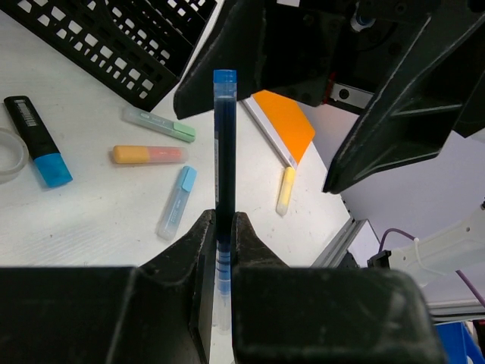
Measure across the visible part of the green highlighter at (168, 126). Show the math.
True size: about 11.3 cm
Edge pixels: (124, 112), (195, 136)
Apparent size = sqrt((195 - 124)^2 + (136 - 112)^2) = 75 px
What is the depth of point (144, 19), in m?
0.475
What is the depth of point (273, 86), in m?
0.189
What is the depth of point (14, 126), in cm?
31.2
